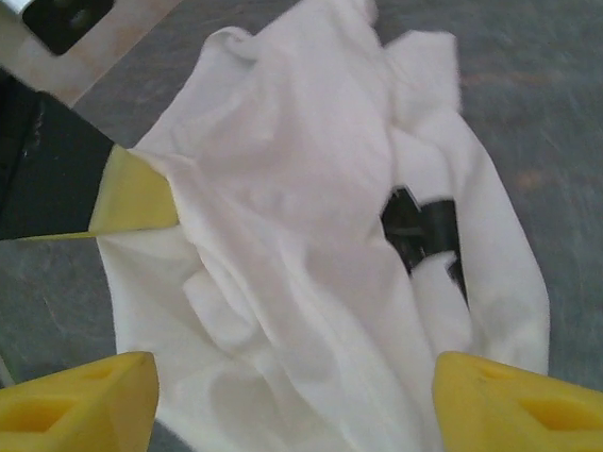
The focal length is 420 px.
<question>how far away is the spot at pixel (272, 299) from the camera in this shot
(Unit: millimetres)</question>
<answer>186 mm from the camera.</answer>
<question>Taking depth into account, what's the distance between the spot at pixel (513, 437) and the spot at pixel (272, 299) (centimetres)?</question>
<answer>Roughly 13.0 cm in a straight line.</answer>
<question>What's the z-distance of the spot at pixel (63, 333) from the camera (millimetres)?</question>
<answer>Close to 363 mm.</answer>
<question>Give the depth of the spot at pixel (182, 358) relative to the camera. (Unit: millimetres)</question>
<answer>Approximately 184 mm.</answer>
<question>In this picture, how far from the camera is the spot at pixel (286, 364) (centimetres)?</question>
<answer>Maybe 18.2 cm.</answer>
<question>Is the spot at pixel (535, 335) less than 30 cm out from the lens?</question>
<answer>Yes</answer>
